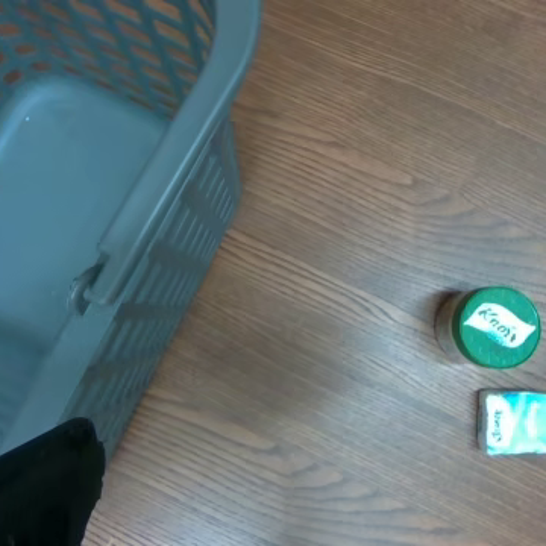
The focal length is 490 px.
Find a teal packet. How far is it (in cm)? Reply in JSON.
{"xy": [522, 417], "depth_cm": 43.5}
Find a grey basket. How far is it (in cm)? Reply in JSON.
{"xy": [47, 169], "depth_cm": 44.5}
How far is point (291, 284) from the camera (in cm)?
46.9
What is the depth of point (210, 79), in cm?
19.7
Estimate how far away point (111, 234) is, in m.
0.194
